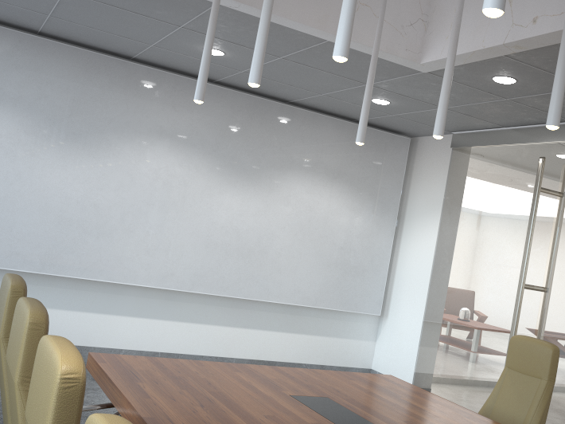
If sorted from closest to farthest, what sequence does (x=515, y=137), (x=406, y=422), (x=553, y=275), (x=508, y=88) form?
(x=406, y=422)
(x=508, y=88)
(x=553, y=275)
(x=515, y=137)

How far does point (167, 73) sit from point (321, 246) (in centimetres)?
288

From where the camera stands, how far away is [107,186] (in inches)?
315

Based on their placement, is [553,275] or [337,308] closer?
[553,275]

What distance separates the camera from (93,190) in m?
7.92

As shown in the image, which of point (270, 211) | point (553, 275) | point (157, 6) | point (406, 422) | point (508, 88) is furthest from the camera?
point (270, 211)

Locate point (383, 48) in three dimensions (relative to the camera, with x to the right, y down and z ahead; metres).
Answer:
(0.86, -1.38, 5.93)

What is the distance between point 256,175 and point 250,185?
144 millimetres

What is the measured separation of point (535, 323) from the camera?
7.19 metres

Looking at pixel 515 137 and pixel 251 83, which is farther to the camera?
pixel 515 137

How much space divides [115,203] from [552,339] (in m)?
4.91

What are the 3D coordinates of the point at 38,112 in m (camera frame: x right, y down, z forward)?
(-2.57, -1.05, 7.66)

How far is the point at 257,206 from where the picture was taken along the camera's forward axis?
28.7ft

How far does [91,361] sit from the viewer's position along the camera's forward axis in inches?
171

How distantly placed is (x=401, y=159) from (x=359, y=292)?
190 cm

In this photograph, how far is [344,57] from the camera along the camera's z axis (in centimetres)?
312

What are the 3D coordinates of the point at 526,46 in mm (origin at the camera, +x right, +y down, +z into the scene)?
(1790, -1213, 5108)

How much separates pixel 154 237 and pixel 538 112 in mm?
4433

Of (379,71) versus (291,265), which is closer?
(379,71)

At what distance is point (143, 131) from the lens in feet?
26.7

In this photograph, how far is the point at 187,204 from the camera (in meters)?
8.38

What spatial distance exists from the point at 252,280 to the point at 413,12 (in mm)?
4029

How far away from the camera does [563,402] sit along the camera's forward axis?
6.70 m
